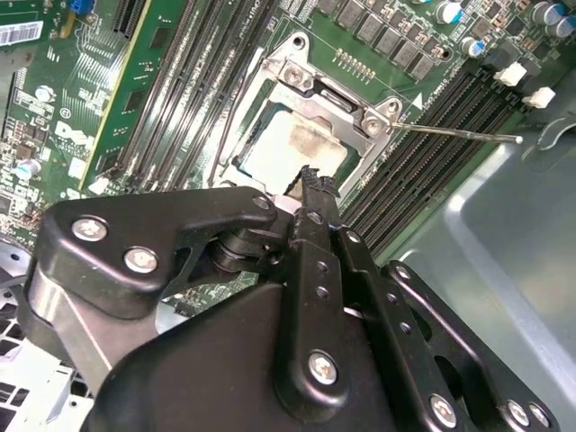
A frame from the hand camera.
Which of these is closer to the viewer: point (508, 340) or point (44, 117)?
Answer:
point (508, 340)
Give the depth of point (496, 253) relative to the camera.
Answer:
6.6 in
Tell me which of point (274, 41) and point (349, 234) is more distant from the lens.
Answer:
point (274, 41)
What's the depth of point (184, 169) in this frame?
Answer:
7.6 in
distance from camera to point (539, 97)?
Answer:
6.3 in
Not the pixel distance, the real one: how far is point (539, 97) from point (44, 117)?
Answer:
9.3 in
